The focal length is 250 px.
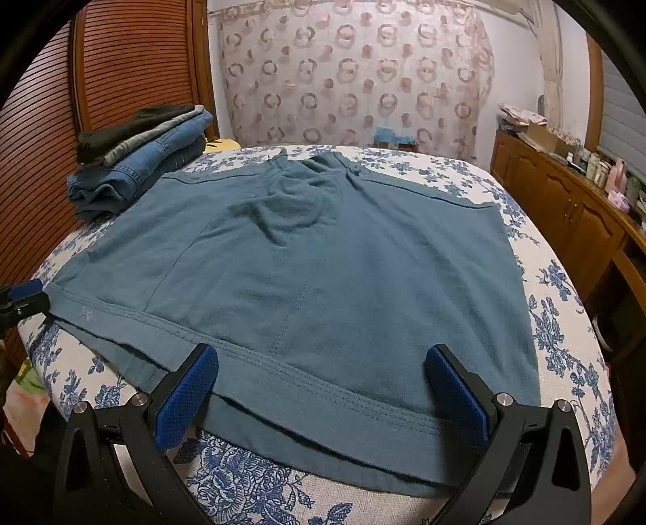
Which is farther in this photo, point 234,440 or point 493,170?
point 493,170

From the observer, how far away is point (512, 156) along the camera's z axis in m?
1.42

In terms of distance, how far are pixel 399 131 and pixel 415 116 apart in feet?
0.66

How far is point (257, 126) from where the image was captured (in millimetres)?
2063

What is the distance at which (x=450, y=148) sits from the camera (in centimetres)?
180.8

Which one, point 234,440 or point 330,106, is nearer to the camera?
point 234,440

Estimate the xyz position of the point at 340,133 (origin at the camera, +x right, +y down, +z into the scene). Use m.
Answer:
(0.202, -1.271, 1.993)

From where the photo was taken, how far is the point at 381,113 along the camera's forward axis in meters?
1.80

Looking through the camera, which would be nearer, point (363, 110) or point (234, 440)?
point (234, 440)

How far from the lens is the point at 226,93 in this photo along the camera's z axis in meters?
1.86

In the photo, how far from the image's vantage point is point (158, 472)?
38 millimetres

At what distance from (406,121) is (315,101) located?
78.6 centimetres

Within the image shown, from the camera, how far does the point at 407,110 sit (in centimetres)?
172.2

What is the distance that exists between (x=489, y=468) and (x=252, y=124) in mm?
2602

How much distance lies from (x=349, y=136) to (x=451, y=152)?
0.91 meters

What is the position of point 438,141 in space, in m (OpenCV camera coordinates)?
(1.034, -1.184, 1.808)

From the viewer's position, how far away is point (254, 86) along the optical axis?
70.53 inches
